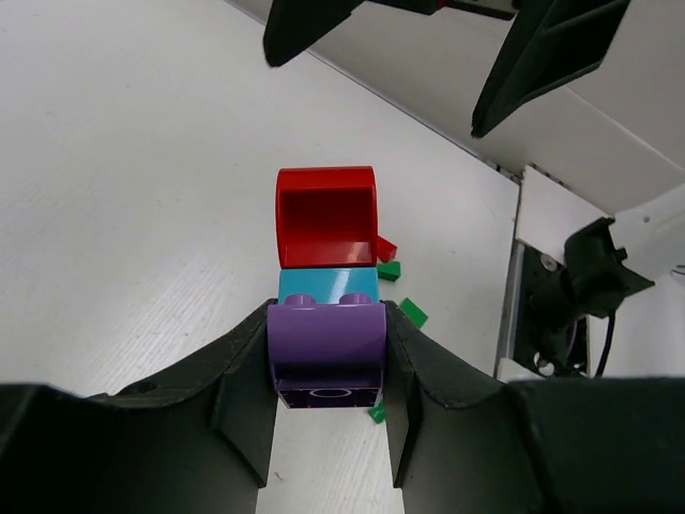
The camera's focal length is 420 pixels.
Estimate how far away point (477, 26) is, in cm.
60.9
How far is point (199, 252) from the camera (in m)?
0.41
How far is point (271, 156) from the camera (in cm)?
51.2
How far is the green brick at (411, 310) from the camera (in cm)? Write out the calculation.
Physical size ≈ 3.2 cm
Endpoints: (402, 301), (424, 323)
Size in the image = sqrt((424 - 402)^2 + (323 - 301)^2) = 31 px
Depth = focal length * physical size / size in the image = 420 * 3.2 / 31 = 43.4 cm
